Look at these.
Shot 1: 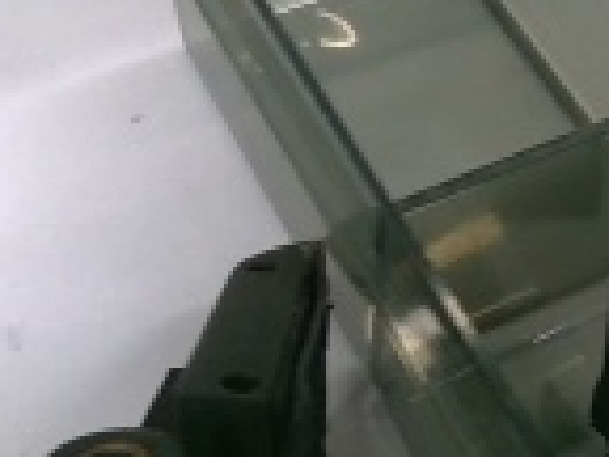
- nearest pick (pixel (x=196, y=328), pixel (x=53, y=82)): pixel (x=196, y=328)
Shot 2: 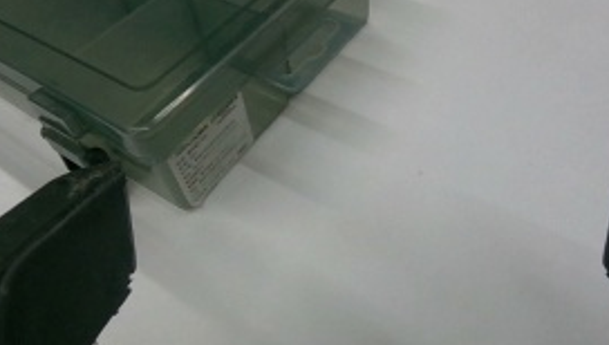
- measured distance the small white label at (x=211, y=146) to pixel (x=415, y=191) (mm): 71
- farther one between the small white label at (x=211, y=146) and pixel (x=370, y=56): pixel (x=370, y=56)
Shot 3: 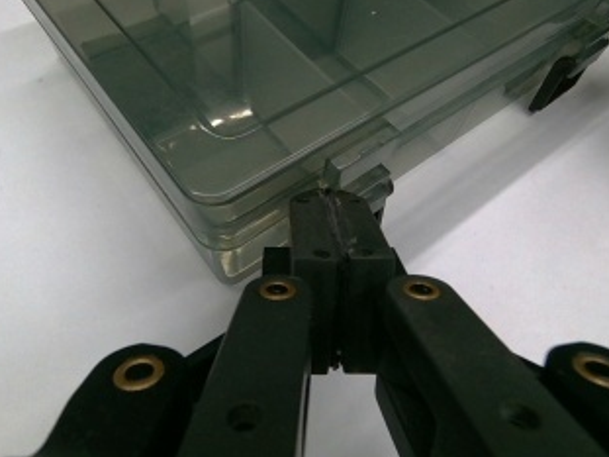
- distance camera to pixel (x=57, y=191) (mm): 141
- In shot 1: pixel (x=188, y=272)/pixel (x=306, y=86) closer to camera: pixel (x=306, y=86)
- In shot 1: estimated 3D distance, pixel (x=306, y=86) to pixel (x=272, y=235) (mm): 46
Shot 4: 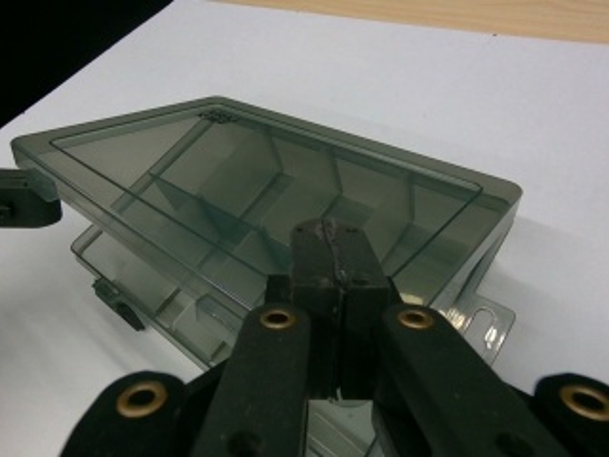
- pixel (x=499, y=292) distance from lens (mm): 202
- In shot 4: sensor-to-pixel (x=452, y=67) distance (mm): 313
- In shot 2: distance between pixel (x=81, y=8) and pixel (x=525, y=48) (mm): 191
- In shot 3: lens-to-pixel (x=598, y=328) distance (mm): 136
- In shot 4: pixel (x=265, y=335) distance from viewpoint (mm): 65
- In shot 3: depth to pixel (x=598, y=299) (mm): 141
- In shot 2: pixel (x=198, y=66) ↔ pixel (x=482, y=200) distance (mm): 103
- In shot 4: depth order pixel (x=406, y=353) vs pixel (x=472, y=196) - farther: pixel (x=472, y=196)
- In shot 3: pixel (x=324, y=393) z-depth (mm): 118
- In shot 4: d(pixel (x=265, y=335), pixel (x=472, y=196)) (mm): 151
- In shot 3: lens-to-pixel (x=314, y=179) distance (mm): 96
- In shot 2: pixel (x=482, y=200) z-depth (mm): 163
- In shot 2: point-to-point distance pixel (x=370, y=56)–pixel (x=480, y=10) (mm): 61
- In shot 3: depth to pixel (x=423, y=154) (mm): 153
